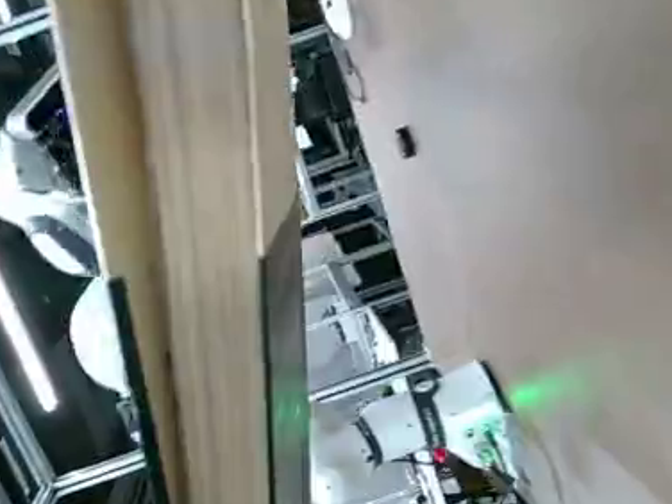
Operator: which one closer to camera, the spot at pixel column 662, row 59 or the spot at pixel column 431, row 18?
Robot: spot at pixel column 662, row 59
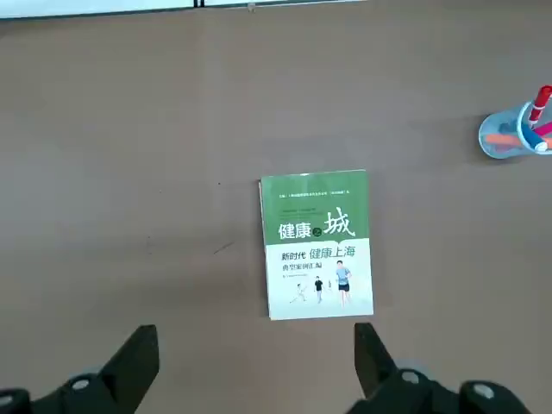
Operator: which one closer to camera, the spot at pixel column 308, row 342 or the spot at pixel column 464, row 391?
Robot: spot at pixel column 464, row 391
